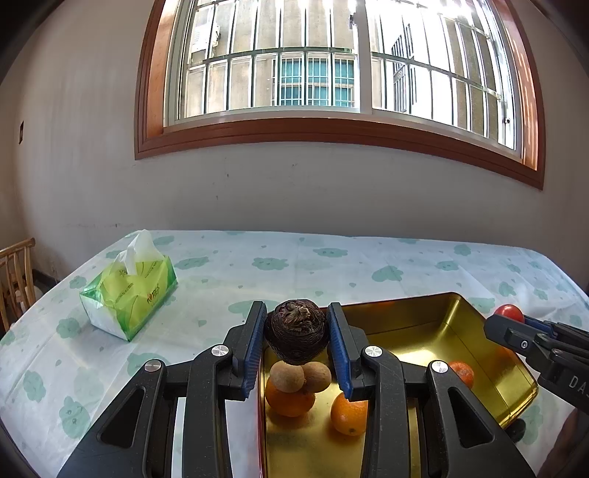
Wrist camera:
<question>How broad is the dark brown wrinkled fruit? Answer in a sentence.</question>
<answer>For the dark brown wrinkled fruit, the width is 3.3 centimeters.</answer>
